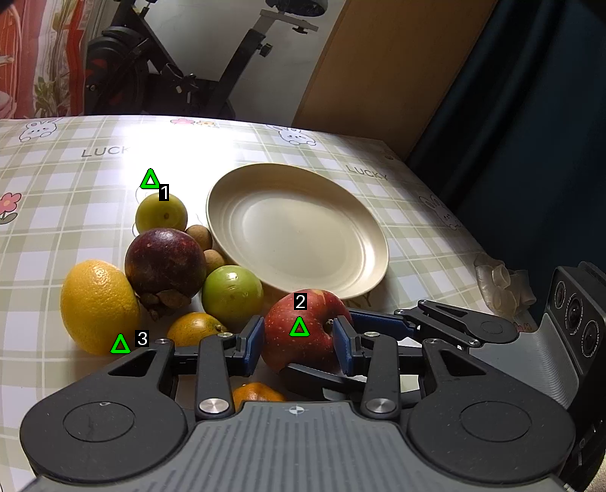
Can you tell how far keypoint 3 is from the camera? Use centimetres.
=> 14.3
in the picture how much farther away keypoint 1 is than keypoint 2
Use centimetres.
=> 13.5
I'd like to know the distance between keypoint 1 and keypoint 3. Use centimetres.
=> 21.2
